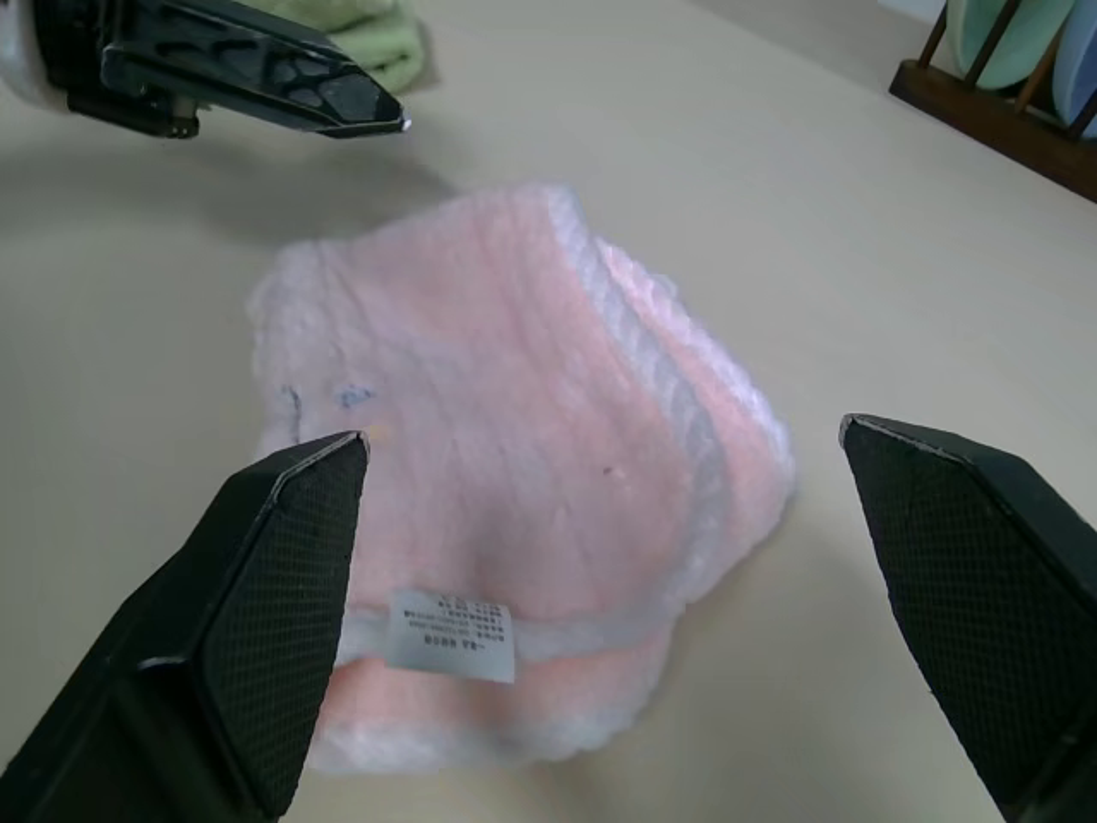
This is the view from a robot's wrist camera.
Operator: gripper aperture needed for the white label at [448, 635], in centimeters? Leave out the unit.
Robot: 1.8
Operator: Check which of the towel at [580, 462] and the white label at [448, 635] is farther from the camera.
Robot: towel
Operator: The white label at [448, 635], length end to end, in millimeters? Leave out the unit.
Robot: 30
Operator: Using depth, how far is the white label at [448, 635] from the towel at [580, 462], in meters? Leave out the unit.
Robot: 0.067
